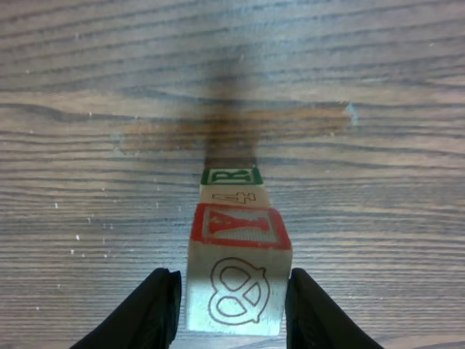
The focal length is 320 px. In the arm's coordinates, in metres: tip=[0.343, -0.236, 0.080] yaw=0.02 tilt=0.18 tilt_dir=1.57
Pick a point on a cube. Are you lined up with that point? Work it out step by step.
Cube: pixel (238, 243)
Where the gripper would land: (219, 286)
Error right in the picture ≈ 0.005 m
Error up in the picture ≈ 0.016 m
Picture right, in the arm's axes = (cos(yaw), sin(yaw)) = (cos(0.02), sin(0.02)) = (1.000, 0.020)
Picture up, in the arm's axes = (-sin(yaw), cos(yaw)) = (-0.020, 1.000)
Move = error right · picture right + error up · picture up = 0.005 · (1.000, 0.020) + 0.016 · (-0.020, 1.000) = (0.005, 0.016) m
Goal = tip + move = (0.343, -0.236) + (0.005, 0.016) = (0.348, -0.220) m
Length of the move = √(0.005² + 0.016²) = 0.017 m
Lined up (within 0.02 m)? 0.017 < 0.02, so yes
